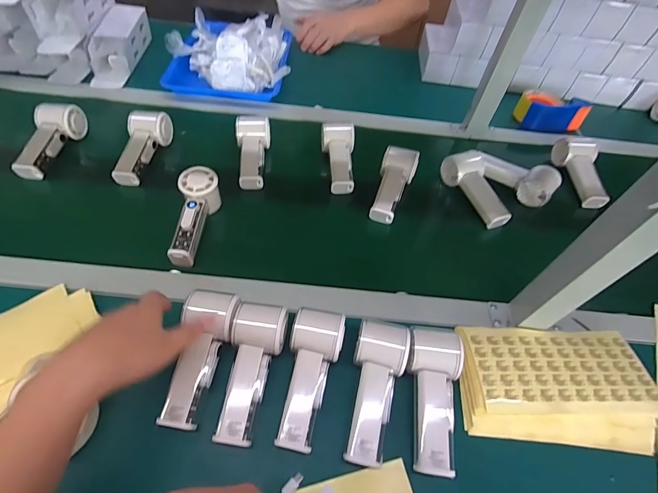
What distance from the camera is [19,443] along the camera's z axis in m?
0.243

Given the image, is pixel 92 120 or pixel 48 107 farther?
pixel 92 120

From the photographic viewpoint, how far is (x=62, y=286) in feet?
1.510

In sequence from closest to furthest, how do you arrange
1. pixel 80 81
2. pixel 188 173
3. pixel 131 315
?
pixel 131 315 → pixel 188 173 → pixel 80 81

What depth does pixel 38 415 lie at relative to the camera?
0.821 feet

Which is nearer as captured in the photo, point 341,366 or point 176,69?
point 341,366

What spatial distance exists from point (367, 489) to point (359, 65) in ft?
3.052

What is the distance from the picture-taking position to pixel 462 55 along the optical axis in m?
0.812

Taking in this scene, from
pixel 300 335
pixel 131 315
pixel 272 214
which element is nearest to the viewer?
pixel 131 315

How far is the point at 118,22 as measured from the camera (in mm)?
830

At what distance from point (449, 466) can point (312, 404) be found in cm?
15.2

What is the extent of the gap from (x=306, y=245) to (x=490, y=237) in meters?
0.324

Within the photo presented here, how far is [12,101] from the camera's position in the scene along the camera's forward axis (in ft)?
2.317

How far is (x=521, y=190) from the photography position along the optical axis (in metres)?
0.627

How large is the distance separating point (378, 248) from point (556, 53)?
2.163 ft

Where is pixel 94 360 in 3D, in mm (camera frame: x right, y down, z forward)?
(-185, 90, 274)

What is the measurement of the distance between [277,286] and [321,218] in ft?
0.592

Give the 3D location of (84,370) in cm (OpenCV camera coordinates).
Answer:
(-19.0, 9.6, 26.8)

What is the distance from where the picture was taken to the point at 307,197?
62.6 cm

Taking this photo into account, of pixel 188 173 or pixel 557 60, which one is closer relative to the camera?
pixel 188 173

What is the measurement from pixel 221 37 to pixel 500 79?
0.578 m

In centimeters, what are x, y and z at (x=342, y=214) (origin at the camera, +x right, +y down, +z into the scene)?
(2.4, -5.6, 60.6)

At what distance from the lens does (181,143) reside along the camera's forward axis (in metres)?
0.687
